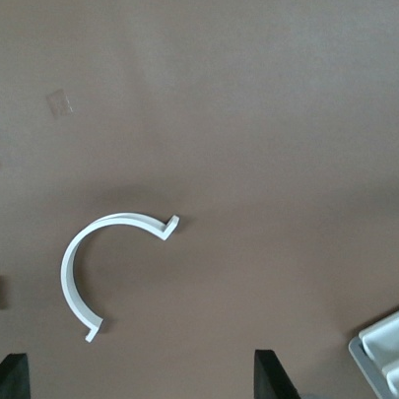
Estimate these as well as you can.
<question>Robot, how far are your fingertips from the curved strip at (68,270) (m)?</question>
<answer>My estimate: 0.333 m.</answer>
